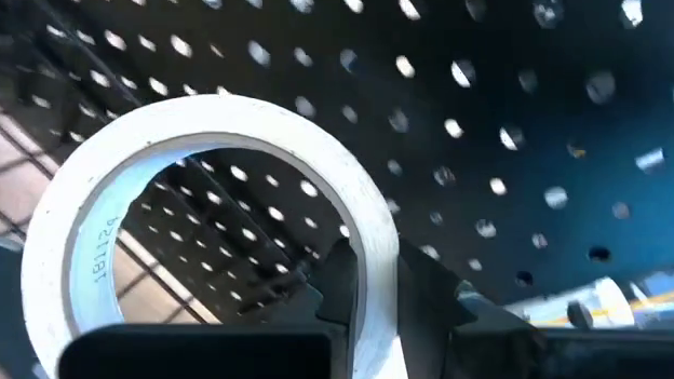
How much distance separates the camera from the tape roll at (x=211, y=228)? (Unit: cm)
19.6 centimeters

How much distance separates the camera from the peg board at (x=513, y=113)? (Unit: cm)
11.0 centimeters

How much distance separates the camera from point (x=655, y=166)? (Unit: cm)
10.2 centimeters

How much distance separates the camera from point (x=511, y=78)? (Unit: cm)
10.5 centimeters

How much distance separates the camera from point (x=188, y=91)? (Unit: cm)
15.6 centimeters

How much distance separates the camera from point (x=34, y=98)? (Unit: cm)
19.4 centimeters

